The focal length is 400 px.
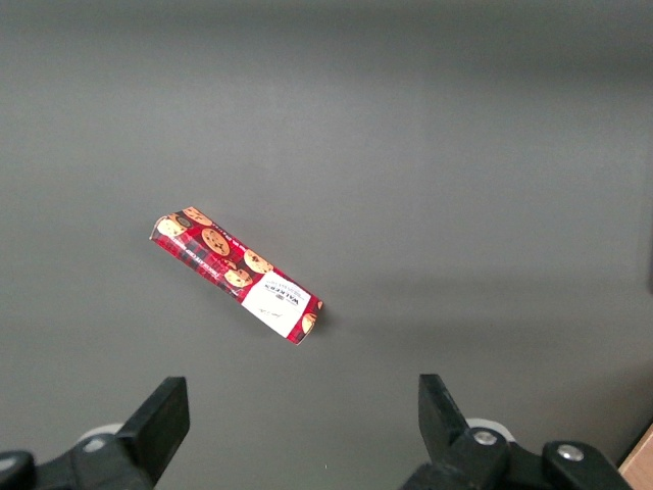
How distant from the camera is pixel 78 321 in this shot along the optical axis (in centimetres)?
57.3

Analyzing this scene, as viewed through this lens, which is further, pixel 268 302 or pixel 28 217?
pixel 28 217

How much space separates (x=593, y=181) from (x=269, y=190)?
443mm

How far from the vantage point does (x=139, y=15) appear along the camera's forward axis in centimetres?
50.3

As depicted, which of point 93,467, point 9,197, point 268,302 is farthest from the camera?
point 9,197

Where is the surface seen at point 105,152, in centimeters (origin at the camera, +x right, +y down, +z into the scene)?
(-30.4, -13.3, 53.4)

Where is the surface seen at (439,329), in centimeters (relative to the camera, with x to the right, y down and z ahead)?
(16.0, 11.4, 57.4)

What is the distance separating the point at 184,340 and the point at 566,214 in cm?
57.1

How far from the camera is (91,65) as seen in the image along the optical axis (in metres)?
0.515

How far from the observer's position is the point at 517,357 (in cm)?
58.1

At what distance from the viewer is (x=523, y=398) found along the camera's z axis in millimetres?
596

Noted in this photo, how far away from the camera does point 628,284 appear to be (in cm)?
56.0

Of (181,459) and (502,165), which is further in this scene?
(181,459)

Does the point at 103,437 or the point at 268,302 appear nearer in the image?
the point at 103,437

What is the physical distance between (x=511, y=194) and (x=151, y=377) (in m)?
0.589

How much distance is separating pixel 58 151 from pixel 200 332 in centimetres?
31.4

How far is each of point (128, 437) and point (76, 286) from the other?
55.7cm

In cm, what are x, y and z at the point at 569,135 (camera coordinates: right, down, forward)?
(32.2, -15.4, 52.6)

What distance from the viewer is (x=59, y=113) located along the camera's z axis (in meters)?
0.527

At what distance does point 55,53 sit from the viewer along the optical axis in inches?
20.17

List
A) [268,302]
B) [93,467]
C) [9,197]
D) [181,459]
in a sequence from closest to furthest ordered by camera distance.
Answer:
1. [93,467]
2. [268,302]
3. [9,197]
4. [181,459]

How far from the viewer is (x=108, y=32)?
0.507m

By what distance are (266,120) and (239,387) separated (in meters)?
0.387
